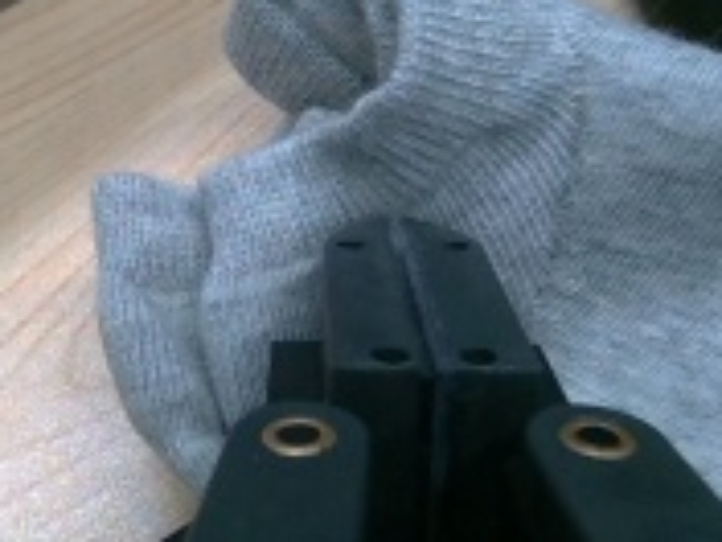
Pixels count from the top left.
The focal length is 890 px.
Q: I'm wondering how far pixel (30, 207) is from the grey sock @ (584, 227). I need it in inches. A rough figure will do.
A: 3in
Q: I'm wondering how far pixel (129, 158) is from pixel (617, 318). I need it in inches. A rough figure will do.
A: 3in
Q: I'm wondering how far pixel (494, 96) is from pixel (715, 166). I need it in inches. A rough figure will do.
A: 1in
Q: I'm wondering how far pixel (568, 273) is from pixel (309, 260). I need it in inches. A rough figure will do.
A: 1in
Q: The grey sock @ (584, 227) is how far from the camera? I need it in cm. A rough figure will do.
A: 10cm
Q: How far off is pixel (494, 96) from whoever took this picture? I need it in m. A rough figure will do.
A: 0.09m
